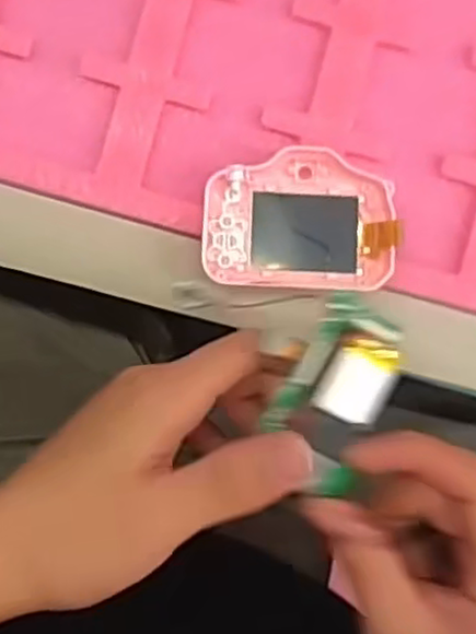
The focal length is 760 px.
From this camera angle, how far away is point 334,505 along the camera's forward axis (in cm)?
29.5

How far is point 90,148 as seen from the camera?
33.7cm

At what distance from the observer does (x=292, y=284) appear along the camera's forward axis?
1.115 feet

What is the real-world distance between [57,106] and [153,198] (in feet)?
0.201

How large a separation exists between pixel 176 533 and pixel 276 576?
17.1 centimetres

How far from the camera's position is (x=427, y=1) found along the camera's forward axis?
1.161 ft

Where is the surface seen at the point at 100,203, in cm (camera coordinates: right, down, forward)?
(-6.3, -5.2, 33.7)

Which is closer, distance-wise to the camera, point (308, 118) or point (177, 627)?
point (308, 118)

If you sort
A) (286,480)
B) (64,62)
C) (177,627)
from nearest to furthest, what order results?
(286,480)
(64,62)
(177,627)

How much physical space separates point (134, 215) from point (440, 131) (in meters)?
0.147

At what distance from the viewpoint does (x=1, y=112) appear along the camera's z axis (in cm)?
33.0

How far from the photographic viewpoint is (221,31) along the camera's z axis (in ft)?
1.125

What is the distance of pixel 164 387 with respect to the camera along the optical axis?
0.294 m

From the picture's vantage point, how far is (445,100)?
0.357 metres

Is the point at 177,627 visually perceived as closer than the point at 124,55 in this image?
No

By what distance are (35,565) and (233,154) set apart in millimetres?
193

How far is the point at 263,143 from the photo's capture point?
349 mm

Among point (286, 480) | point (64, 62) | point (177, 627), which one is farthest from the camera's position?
point (177, 627)

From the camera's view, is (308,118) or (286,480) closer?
(286,480)

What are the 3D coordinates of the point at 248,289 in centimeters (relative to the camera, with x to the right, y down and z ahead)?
(0.4, -1.3, 33.8)

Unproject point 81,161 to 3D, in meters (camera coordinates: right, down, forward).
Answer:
(-0.072, -0.071, 0.336)

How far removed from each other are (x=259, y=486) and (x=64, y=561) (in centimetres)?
7.7
